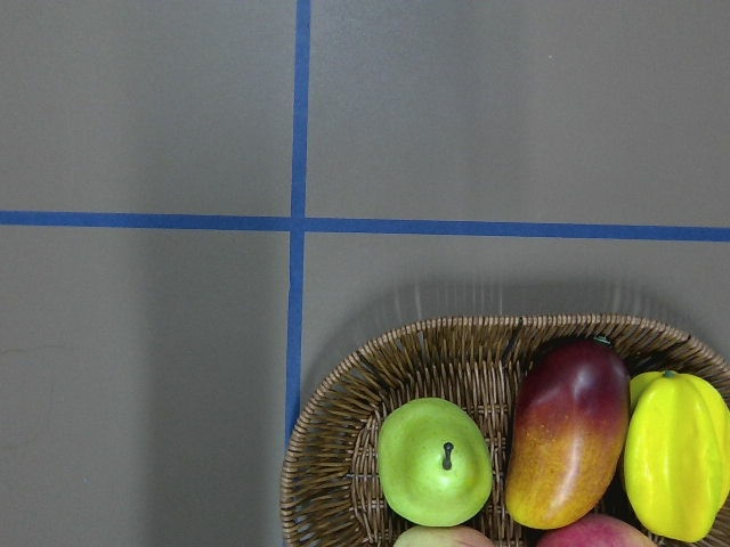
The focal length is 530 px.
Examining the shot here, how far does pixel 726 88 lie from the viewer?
1.202 ft

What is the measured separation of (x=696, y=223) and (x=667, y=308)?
6.2cm

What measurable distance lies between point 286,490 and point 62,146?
0.28 meters

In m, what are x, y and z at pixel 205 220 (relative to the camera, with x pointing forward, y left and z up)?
(0.369, 0.112, 0.036)

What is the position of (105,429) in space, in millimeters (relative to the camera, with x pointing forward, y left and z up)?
(370, 183, -111)

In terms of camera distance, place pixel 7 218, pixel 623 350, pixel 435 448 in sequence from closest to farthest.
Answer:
pixel 435 448
pixel 623 350
pixel 7 218

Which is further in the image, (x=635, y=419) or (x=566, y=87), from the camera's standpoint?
(x=566, y=87)

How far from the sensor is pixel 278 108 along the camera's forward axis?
368 mm

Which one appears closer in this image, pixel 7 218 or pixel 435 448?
pixel 435 448

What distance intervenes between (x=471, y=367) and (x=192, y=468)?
0.684ft

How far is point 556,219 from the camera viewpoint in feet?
1.21

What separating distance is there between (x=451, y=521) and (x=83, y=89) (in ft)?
1.22

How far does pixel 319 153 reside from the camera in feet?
1.21

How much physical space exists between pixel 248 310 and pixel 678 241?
0.31 metres

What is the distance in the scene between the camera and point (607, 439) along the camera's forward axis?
30.4 centimetres

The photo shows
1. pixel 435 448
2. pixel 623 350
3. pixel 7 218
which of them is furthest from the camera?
pixel 7 218

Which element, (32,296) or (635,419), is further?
(32,296)

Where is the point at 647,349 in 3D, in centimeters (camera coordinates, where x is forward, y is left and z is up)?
(33.7, -18.1, -5.0)

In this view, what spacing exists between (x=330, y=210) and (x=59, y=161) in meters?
0.19

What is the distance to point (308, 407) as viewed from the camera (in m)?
0.33

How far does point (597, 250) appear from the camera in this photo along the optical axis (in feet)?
1.21

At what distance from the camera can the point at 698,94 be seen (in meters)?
0.37

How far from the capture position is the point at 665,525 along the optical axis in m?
0.30
